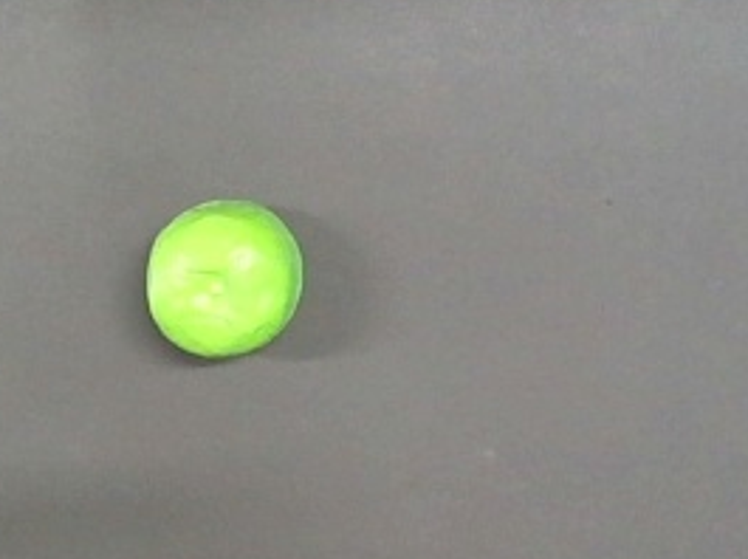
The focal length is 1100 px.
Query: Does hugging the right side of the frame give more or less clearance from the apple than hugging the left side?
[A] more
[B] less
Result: [A]
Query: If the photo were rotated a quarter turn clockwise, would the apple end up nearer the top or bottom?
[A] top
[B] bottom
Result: [A]
